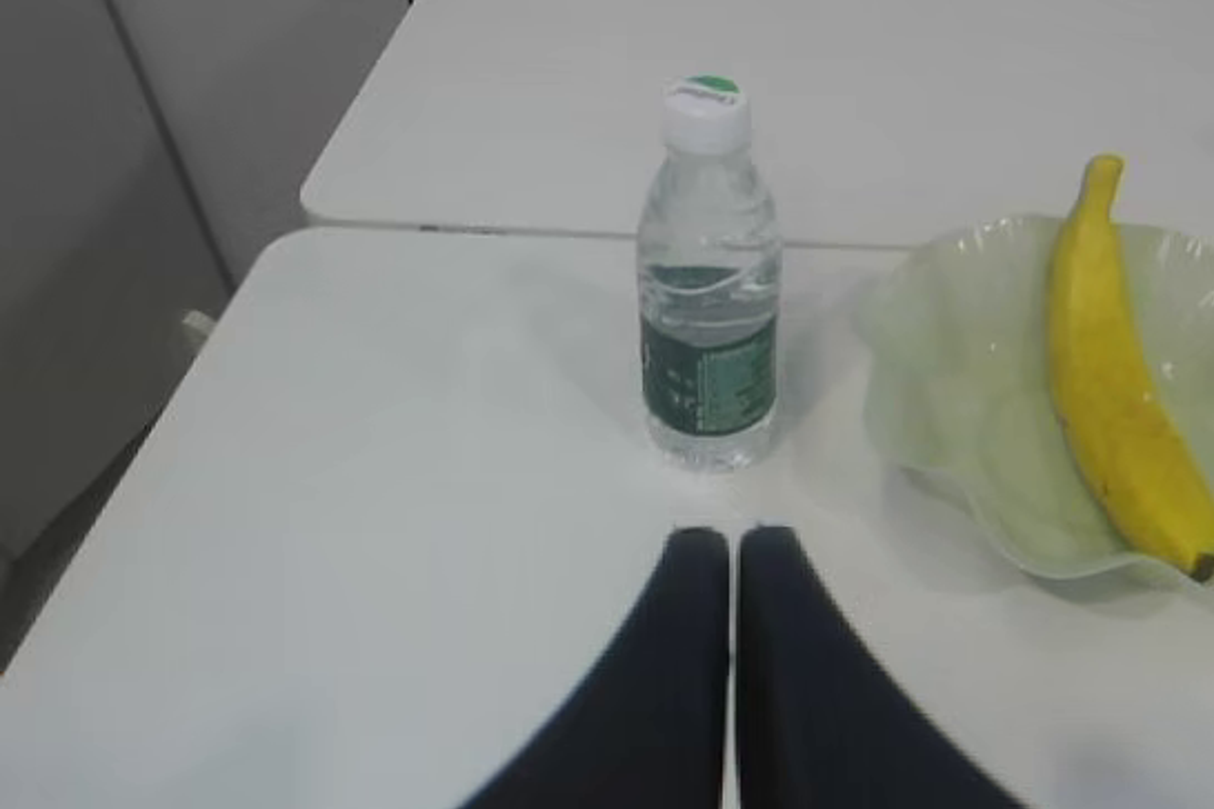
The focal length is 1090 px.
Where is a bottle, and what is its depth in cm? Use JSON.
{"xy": [712, 298], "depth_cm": 41.2}
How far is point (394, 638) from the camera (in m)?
0.418
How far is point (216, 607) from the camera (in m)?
0.429
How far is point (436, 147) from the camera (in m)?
0.681
